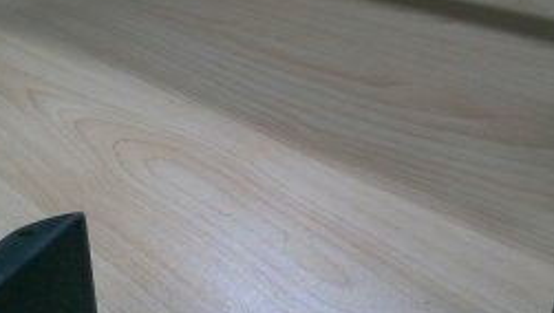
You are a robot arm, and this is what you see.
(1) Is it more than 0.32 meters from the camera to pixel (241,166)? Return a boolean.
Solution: false
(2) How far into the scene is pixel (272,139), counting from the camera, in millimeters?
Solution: approx. 229 millimeters
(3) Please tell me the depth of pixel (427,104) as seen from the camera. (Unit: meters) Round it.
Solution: approx. 0.25 meters
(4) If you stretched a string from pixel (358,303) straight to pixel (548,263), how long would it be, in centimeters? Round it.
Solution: approx. 7 centimeters
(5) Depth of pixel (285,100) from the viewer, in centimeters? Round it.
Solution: approx. 26 centimeters
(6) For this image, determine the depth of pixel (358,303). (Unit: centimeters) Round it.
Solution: approx. 15 centimeters
